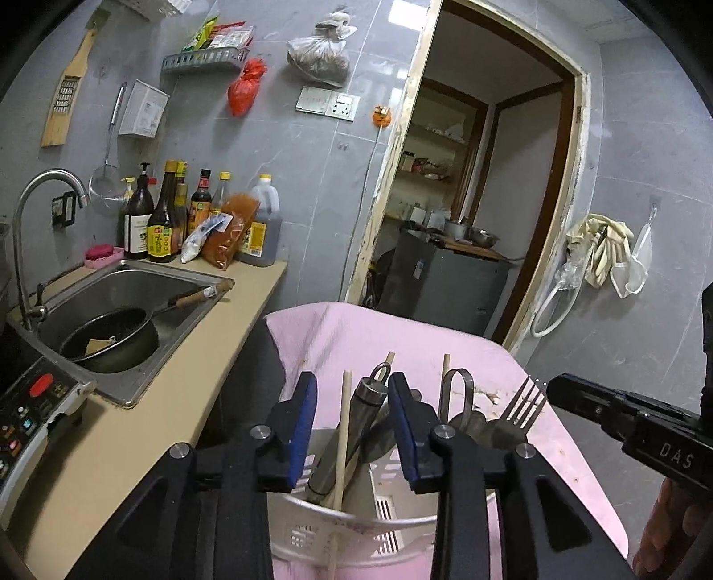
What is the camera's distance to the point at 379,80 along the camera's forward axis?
59.5 centimetres

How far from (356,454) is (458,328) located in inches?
54.23

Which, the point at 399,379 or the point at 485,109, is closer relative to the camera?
the point at 399,379

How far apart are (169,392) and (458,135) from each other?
233.9 cm

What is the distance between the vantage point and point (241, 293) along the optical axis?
1.829 feet

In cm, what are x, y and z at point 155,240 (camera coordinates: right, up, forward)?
(-50.1, 18.0, 54.7)

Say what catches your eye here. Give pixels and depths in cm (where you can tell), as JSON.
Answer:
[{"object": "fork", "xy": [522, 406]}, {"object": "steel handle", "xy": [357, 420], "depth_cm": 14.9}, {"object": "pink cloth", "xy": [321, 330], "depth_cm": 47.3}, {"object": "black pan", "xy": [112, 339]}, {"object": "white plastic utensil holder", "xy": [357, 531], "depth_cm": 11.5}, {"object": "steel sink", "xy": [125, 290], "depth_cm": 50.3}]

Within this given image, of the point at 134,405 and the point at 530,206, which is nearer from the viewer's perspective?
the point at 134,405

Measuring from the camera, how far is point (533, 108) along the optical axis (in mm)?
1065

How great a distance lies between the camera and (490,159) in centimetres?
162.6

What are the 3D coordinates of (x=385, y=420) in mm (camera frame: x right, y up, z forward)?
(19, -63, 150)

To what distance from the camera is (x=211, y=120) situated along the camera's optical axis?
607 mm

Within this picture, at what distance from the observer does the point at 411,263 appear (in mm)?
1432

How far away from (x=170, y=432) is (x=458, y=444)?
0.935 feet

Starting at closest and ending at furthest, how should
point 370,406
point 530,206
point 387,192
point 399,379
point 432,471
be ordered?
1. point 432,471
2. point 399,379
3. point 370,406
4. point 387,192
5. point 530,206

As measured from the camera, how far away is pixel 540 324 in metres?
0.940

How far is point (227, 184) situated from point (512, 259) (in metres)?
1.400

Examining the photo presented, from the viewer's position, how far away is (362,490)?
0.462ft
